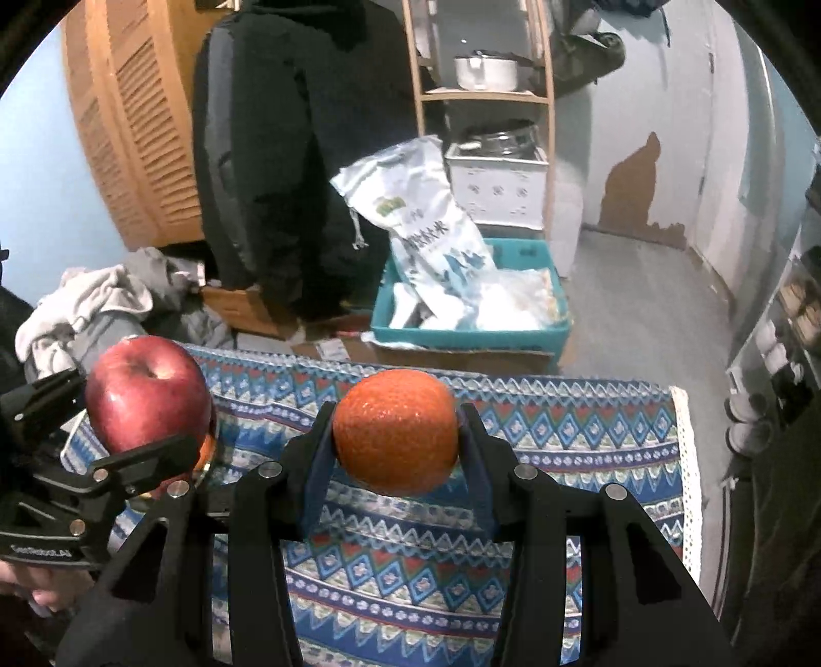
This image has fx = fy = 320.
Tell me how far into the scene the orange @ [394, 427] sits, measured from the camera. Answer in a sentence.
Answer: Along the camera's viewing axis, the orange @ [394, 427] is 0.092 m out.
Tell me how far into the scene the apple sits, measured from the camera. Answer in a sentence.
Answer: Along the camera's viewing axis, the apple is 0.101 m out.
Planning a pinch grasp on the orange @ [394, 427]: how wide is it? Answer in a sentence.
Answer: To grasp the orange @ [394, 427], the gripper must open about 0.041 m.
